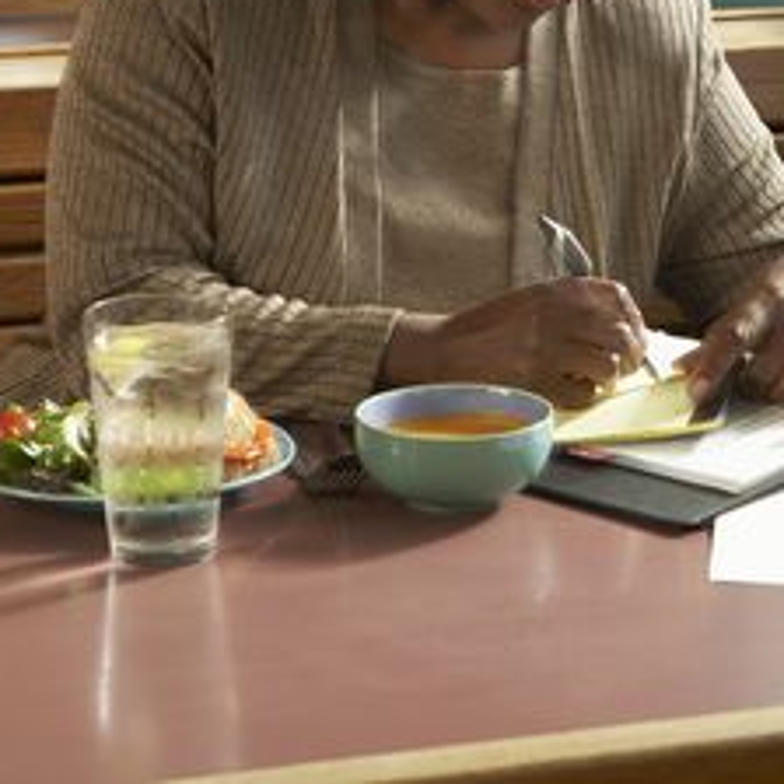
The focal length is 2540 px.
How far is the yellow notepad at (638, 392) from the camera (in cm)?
184.2
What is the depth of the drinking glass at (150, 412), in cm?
155.6
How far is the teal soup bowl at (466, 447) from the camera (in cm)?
165.3
